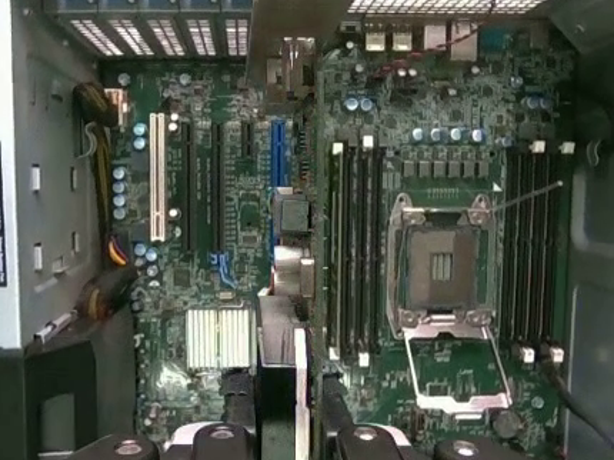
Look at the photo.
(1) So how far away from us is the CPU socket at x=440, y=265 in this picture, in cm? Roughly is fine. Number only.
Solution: 41
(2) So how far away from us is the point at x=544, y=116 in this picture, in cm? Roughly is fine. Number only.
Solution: 41
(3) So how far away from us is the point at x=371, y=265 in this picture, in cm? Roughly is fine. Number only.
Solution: 40
